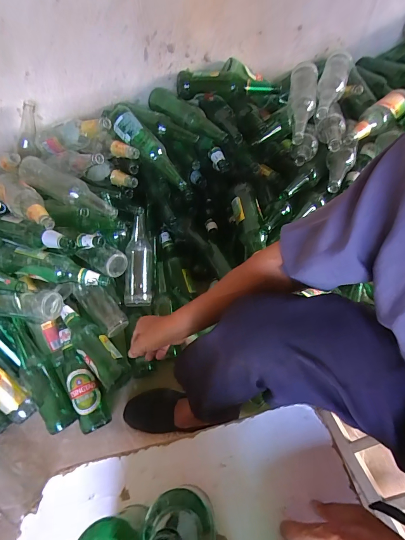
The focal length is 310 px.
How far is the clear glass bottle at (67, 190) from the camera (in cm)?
73.8
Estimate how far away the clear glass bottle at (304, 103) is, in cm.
78.4
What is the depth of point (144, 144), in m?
0.754
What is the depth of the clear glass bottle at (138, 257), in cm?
83.0
